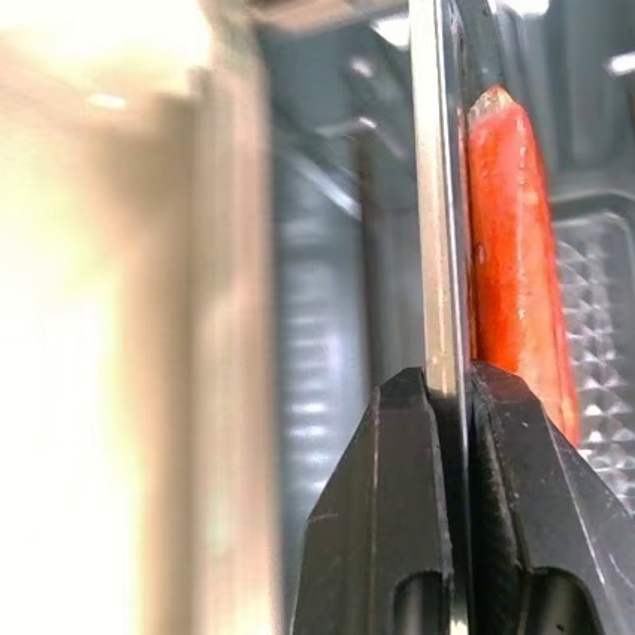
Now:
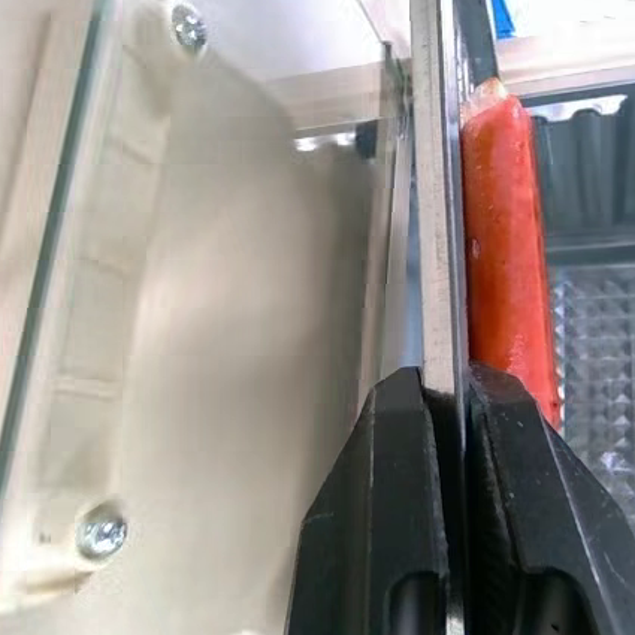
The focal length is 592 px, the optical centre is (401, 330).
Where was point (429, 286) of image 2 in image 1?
moved
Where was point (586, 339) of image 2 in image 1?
hidden
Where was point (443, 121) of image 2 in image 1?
moved
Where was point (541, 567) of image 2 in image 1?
on the gripper
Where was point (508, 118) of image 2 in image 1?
moved
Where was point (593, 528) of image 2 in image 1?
on the gripper
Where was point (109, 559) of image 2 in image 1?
out of view
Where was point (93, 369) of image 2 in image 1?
out of view
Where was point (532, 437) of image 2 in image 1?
on the gripper
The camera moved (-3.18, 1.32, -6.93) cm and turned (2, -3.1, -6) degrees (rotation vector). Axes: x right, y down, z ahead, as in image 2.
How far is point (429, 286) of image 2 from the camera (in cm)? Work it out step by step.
Same point in image 1: it moved, so can't triangulate
Depth by eye ~ 8.2 cm
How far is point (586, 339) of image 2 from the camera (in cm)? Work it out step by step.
Same point in image 1: hidden, so can't triangulate
Depth by eye ~ 37.4 cm
